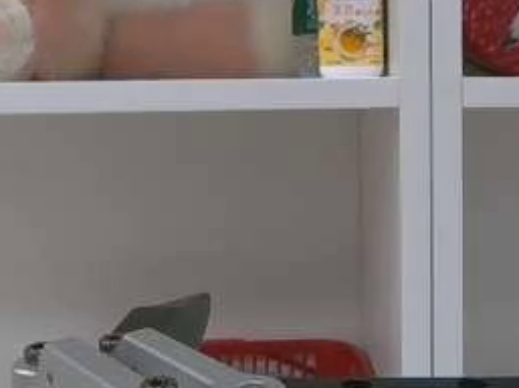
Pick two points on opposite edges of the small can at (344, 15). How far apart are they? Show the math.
Physical span ≈ 4.1 cm
Edges: (317, 17), (382, 14)
Apparent span = √((382 - 317)² + (17 - 14)²) = 65 px
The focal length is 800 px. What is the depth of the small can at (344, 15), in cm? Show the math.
Distance from the camera = focal length × physical span / apparent span = 800 × 4.1 / 65 = 50.5 cm
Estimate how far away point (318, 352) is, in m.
0.700
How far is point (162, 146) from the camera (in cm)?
69.5
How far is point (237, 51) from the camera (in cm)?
63.2
